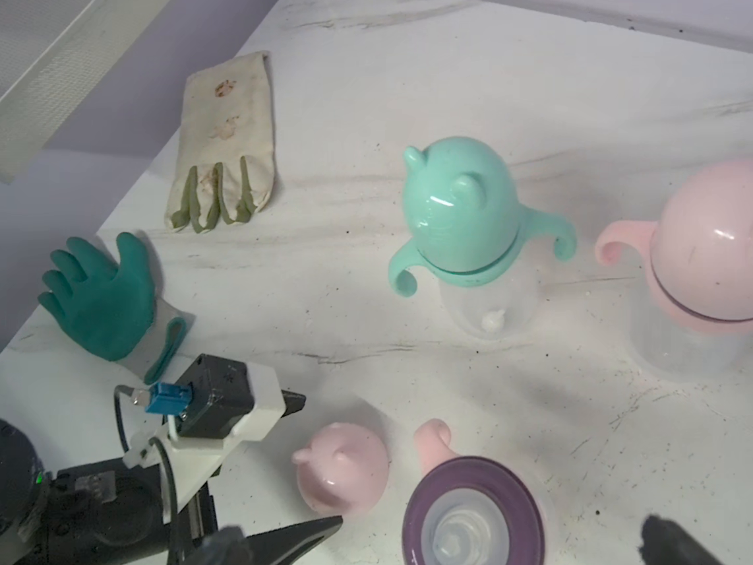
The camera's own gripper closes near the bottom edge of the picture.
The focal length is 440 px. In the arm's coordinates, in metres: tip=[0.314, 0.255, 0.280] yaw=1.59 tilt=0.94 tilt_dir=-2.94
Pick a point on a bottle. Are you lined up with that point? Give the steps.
Bottle: at (471, 560)
Spot straight below the gripper: (503, 538)
Gap right in the image ≈ -0.014 m
Gap up in the image ≈ -0.009 m
Image right, in the arm's axes = (cos(yaw), sin(yaw)) = (cos(1.59), sin(1.59)) = (-0.019, 1.000)
Image up, in the arm's axes = (-sin(yaw), cos(yaw)) = (-1.000, -0.019)
Move = gap right × image right + gap up × image up = -0.014 × (-0.019, 1.000) + (-0.009) × (-1.000, -0.019) = (0.009, -0.014) m
New position = tip + move = (0.314, 0.255) + (0.009, -0.014) = (0.323, 0.241) m
Length of the move = √(0.009² + (-0.014)²) = 0.017 m
Lined up (within 0.02 m)? 0.017 < 0.02, so yes
